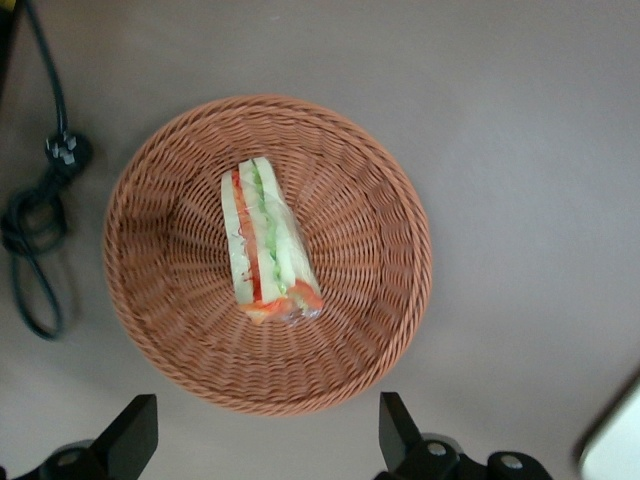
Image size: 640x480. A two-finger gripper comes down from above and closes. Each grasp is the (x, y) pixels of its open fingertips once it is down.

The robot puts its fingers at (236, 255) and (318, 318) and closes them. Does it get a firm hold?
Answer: No

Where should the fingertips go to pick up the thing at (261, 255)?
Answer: [[226, 293], [307, 243]]

